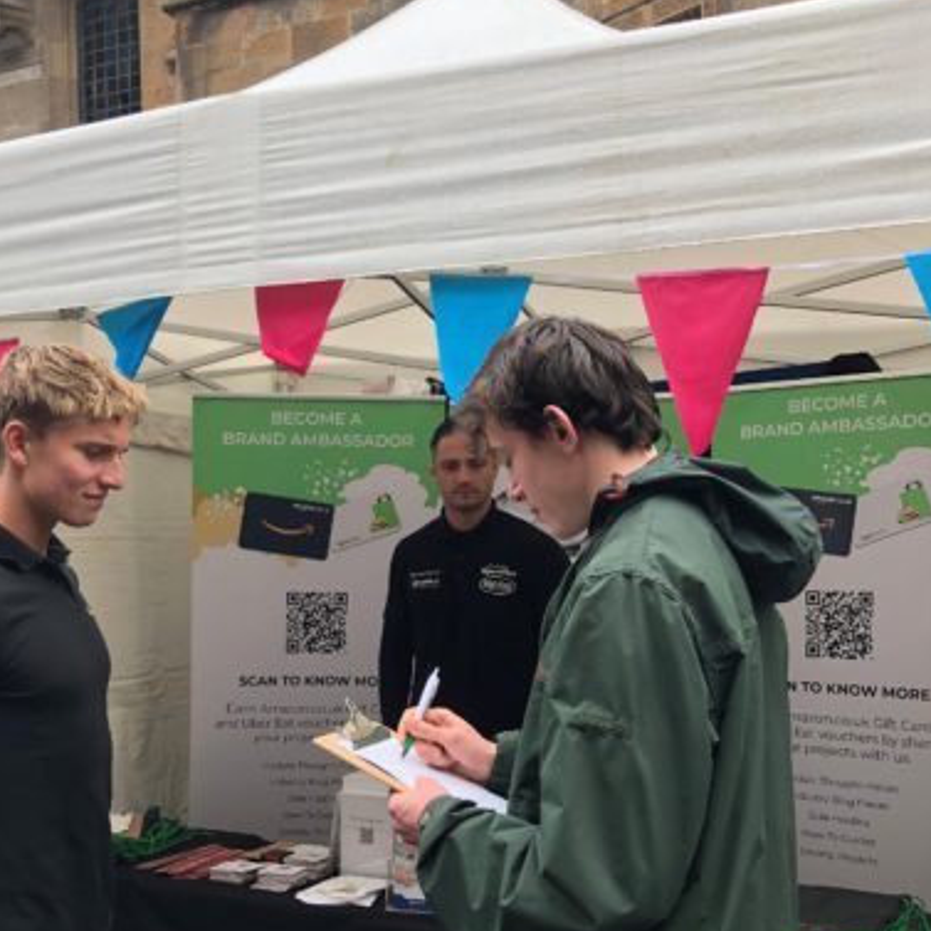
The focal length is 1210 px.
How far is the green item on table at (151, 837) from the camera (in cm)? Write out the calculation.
Opposite edges: (115, 857), (195, 829)
Actual size ≈ 23.8 cm
Size in the image = √((195 - 115)² + (857 - 829)²) = 85 px
Depth = focal length · actual size / size in the image = 1210 · 23.8 / 85 = 338.8 cm
